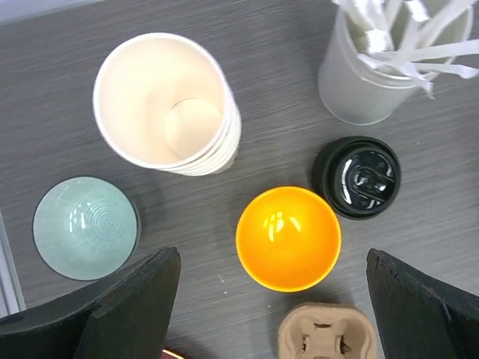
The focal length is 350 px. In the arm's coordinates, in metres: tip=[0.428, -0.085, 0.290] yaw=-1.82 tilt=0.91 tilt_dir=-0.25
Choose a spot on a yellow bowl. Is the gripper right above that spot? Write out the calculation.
Yellow bowl: pixel (288, 228)
Where the gripper would land: (273, 234)
Offset right in the picture ≈ 0.017 m
Offset up in the picture ≈ 0.007 m
Picture right, in the arm's axes = (cos(yaw), sin(yaw)) = (cos(-1.82), sin(-1.82)) = (-0.247, -0.969)
Picture up, in the arm's axes = (-sin(yaw), cos(yaw)) = (0.969, -0.247)
Move = offset right × picture right + offset up × picture up = 0.017 × (-0.247, -0.969) + 0.007 × (0.969, -0.247) = (0.003, -0.018) m
Target = tip + move = (0.428, -0.085) + (0.003, -0.018) = (0.431, -0.103) m
Length of the move = √(0.003² + (-0.018)²) = 0.018 m
Lined up (within 0.02 m)? 0.018 < 0.02, so yes
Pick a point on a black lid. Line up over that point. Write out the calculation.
Black lid: pixel (355, 171)
Where the gripper would land: (273, 234)
Offset right in the picture ≈ 0.083 m
Offset up in the picture ≈ 0.067 m
Picture right, in the arm's axes = (cos(yaw), sin(yaw)) = (cos(-1.82), sin(-1.82)) = (-0.247, -0.969)
Picture up, in the arm's axes = (-sin(yaw), cos(yaw)) = (0.969, -0.247)
Move = offset right × picture right + offset up × picture up = 0.083 × (-0.247, -0.969) + 0.067 × (0.969, -0.247) = (0.044, -0.097) m
Target = tip + move = (0.428, -0.085) + (0.044, -0.097) = (0.472, -0.182) m
Length of the move = √(0.044² + (-0.097)²) = 0.107 m
Already lined up (within 0.02 m)? 0.107 ≥ 0.02, so no
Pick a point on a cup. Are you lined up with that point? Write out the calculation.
Cup: pixel (137, 96)
Where the gripper would land: (273, 234)
Offset right in the picture ≈ -0.102 m
Offset up in the picture ≈ 0.108 m
Picture right, in the arm's axes = (cos(yaw), sin(yaw)) = (cos(-1.82), sin(-1.82)) = (-0.247, -0.969)
Picture up, in the arm's axes = (-sin(yaw), cos(yaw)) = (0.969, -0.247)
Move = offset right × picture right + offset up × picture up = -0.102 × (-0.247, -0.969) + 0.108 × (0.969, -0.247) = (0.130, 0.072) m
Target = tip + move = (0.428, -0.085) + (0.130, 0.072) = (0.558, -0.013) m
Length of the move = √(0.130² + 0.072²) = 0.149 m
Lined up (within 0.02 m)? 0.149 ≥ 0.02, so no
